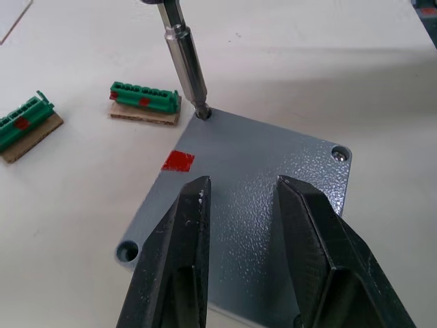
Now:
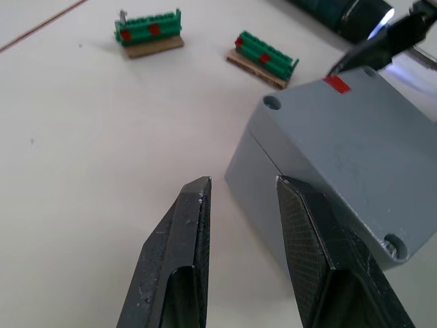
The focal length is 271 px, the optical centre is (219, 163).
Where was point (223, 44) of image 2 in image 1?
[102, 101]
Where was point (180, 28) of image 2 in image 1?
[51, 106]
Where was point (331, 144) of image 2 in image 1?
hidden
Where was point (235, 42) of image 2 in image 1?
[111, 97]
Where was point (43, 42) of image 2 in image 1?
out of view
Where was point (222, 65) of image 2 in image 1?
[108, 124]
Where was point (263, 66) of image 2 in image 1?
[148, 109]
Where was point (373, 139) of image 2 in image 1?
[228, 191]
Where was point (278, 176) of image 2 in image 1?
on the gripper
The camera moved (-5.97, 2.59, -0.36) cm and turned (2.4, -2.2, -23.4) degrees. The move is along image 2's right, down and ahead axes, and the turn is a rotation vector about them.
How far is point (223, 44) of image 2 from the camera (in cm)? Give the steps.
Match in image 1: (102, 101)
Lens distortion: small
With the camera's turn undone = (102, 101) rotated by (-2.4, 2.2, 23.4) degrees = (146, 75)
Shift in x = 146 − 223 = -77 px
Pixels from centre = 146 − 219 = -73 px
Depth = (focal length × move right − pixels from centre × move ahead) ÷ shift = (271 × (-5.97) − (-73) × (-0.36)) ÷ (-77) = (-1617.87 − 26.28) ÷ (-77) = -1644.15 ÷ (-77) = 21.4 cm
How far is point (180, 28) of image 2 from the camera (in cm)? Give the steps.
Match in image 1: (51, 106)
Lens distortion: small
With the camera's turn undone = (51, 106) rotated by (-2.4, 2.2, 23.4) degrees = (99, 61)
Shift in x = 99 − 180 = -81 px
Pixels from centre = 99 − 219 = -120 px
Depth = (focal length × move right − pixels from centre × move ahead) ÷ shift = (271 × (-5.97) − (-120) × (-0.36)) ÷ (-81) = (-1617.87 − 43.2) ÷ (-81) = -1661.07 ÷ (-81) = 20.5 cm
